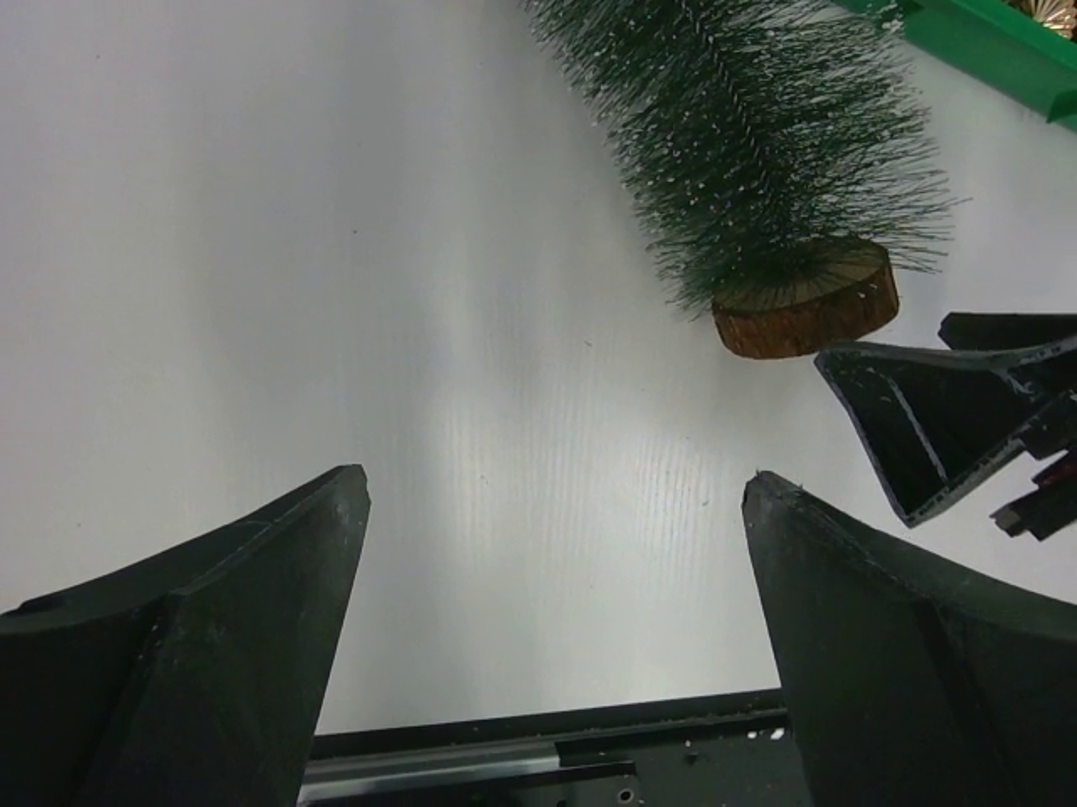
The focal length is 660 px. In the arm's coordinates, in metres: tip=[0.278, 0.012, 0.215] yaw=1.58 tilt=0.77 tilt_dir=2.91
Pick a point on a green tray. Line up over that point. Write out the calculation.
Green tray: pixel (985, 37)
Going straight down, the gripper lands at: (469, 395)
Offset right in the picture ≈ 0.253 m
Offset up in the picture ≈ 0.176 m
Picture right, in the arm's axes = (cos(yaw), sin(yaw)) = (cos(1.58), sin(1.58)) = (-0.009, 1.000)
Picture up, in the arm's axes = (-sin(yaw), cos(yaw)) = (-1.000, -0.009)
Move = offset right × picture right + offset up × picture up = 0.253 × (-0.009, 1.000) + 0.176 × (-1.000, -0.009) = (-0.178, 0.251) m
Goal = tip + move = (0.278, 0.012) + (-0.178, 0.251) = (0.100, 0.263) m
Distance to move = √((-0.178)² + 0.251²) = 0.308 m
Lined up already (within 0.02 m)? 0.308 ≥ 0.02, so no
